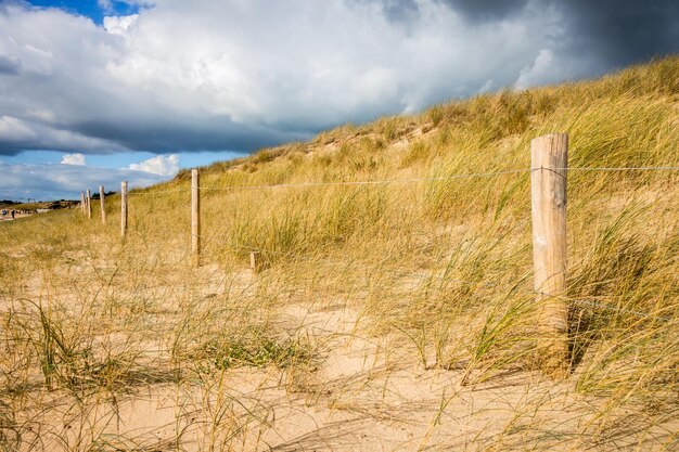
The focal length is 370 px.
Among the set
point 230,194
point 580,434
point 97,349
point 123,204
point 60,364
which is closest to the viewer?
point 580,434

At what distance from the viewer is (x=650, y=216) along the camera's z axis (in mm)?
2689

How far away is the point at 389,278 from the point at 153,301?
2.23m

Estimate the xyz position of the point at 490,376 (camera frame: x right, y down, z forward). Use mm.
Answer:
(837, 834, 2027)

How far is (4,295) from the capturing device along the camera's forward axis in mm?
4191

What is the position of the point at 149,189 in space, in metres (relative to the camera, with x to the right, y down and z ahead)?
(-9.65, -1.87, 18.58)

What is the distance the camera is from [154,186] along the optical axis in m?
18.6

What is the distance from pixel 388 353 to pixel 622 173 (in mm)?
3789

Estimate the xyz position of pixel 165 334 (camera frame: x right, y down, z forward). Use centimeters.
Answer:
(-131, 82, 276)

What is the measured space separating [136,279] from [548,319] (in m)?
4.09

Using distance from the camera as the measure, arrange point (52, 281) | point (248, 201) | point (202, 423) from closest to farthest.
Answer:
point (202, 423), point (52, 281), point (248, 201)

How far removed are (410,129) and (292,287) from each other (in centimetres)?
848

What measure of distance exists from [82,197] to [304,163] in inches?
402

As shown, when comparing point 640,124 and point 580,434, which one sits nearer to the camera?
point 580,434

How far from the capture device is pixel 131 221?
9.86m

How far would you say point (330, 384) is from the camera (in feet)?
6.93

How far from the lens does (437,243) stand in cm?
392

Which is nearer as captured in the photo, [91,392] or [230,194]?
[91,392]

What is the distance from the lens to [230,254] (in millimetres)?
4828

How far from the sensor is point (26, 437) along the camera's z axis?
1.76 metres

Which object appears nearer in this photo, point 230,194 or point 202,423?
point 202,423

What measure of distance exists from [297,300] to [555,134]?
241cm

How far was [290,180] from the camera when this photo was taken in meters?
9.46
